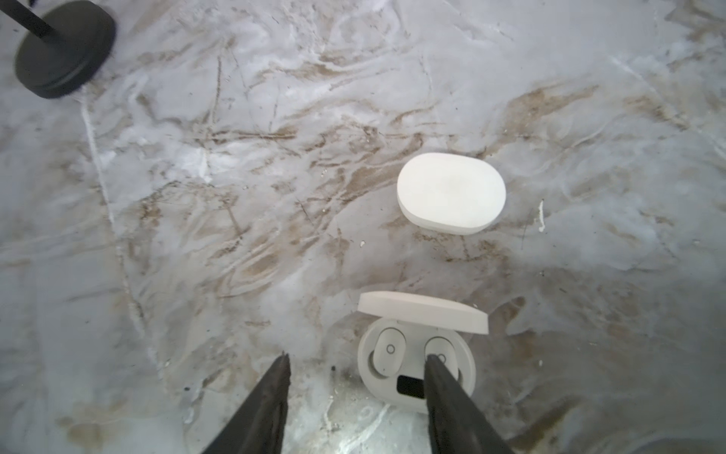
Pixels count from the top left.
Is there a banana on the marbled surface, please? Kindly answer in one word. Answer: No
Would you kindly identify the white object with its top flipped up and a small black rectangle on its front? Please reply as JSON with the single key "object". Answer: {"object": "open earbud charging case"}
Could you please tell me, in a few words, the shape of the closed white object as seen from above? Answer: A rounded oblong
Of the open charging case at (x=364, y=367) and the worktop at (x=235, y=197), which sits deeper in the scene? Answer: The worktop
